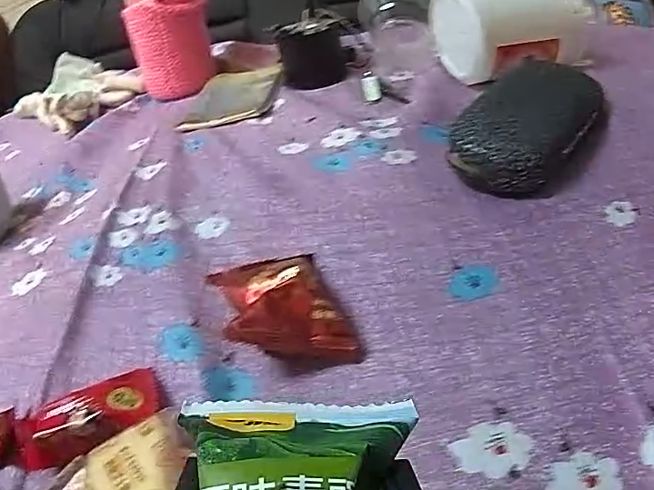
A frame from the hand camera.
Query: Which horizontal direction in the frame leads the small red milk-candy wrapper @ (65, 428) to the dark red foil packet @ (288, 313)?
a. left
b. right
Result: b.
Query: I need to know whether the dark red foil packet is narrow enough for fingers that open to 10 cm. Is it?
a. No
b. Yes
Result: b.
